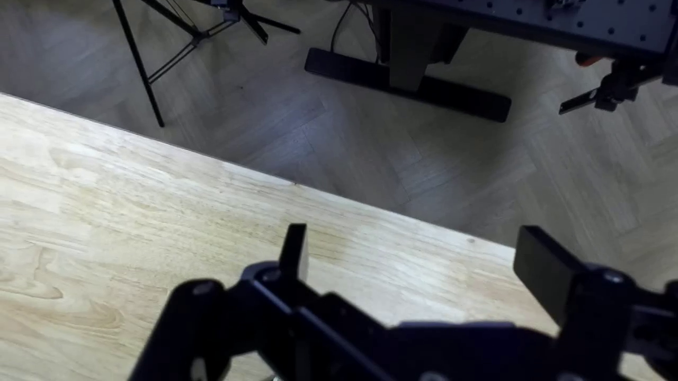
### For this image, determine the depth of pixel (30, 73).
55.3 in

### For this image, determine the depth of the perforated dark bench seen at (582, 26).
18.0 in

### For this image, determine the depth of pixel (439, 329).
3.8 in

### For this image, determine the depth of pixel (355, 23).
49.9 in

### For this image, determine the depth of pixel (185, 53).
51.7 in

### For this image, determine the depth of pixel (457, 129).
49.2 in

